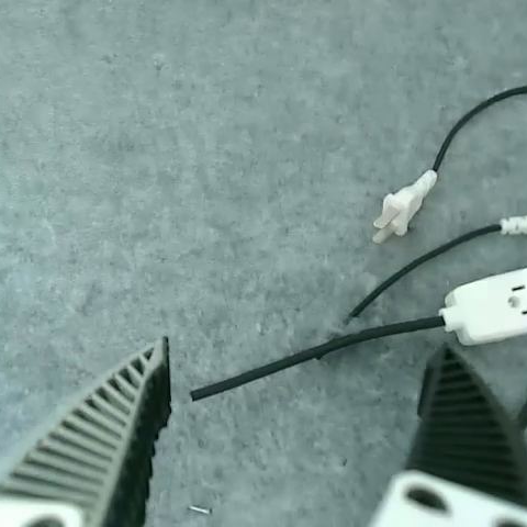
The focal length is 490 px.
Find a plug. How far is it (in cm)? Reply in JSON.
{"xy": [517, 302], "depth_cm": 24.0}
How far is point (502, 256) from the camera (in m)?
0.27
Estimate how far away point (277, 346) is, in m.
0.26
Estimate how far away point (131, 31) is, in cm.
34.9
